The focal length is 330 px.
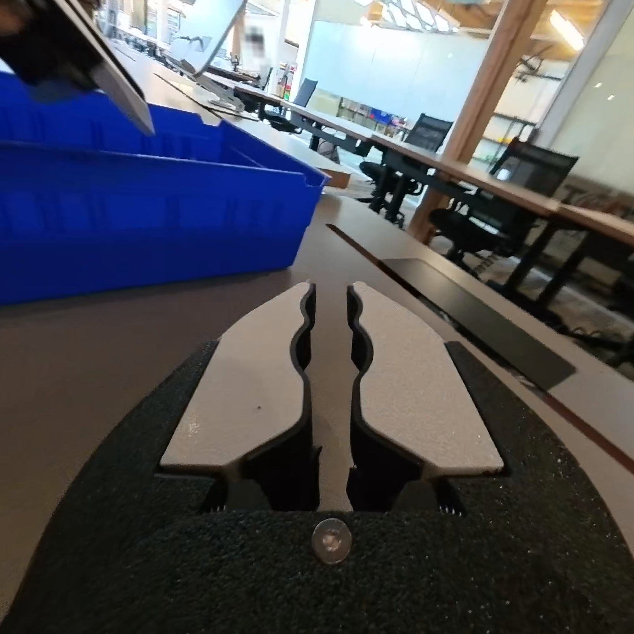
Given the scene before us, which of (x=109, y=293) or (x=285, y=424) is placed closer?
(x=285, y=424)

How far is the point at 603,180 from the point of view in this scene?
112.74 inches

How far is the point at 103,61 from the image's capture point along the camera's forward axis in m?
0.22

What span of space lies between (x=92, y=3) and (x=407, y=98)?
4.05 m

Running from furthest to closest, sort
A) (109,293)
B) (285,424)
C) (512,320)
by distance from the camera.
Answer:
1. (512,320)
2. (109,293)
3. (285,424)

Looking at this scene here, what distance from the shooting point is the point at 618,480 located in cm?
23.7

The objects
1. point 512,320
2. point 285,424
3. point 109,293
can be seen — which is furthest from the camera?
point 512,320

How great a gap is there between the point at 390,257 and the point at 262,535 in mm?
469

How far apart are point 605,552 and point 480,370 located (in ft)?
0.13

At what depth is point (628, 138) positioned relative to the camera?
2.68 m

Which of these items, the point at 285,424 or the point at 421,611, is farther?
the point at 285,424

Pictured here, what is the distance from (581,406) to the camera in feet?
0.99

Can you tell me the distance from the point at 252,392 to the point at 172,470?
22mm

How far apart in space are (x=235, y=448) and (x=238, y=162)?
1.364 ft

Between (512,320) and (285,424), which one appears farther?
(512,320)

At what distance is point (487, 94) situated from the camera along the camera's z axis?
2271 millimetres

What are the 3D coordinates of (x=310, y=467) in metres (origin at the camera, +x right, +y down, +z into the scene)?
(-0.003, 0.084, 0.184)

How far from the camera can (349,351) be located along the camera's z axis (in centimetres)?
27.8

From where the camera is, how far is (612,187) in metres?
2.84

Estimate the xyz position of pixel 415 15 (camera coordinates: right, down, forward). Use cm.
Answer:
(130.3, -395.3, 423.8)

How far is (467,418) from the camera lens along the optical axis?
7.0 cm

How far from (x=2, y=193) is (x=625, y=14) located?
14.211ft

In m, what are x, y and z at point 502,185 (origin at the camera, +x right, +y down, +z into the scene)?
(0.944, -0.667, 1.628)
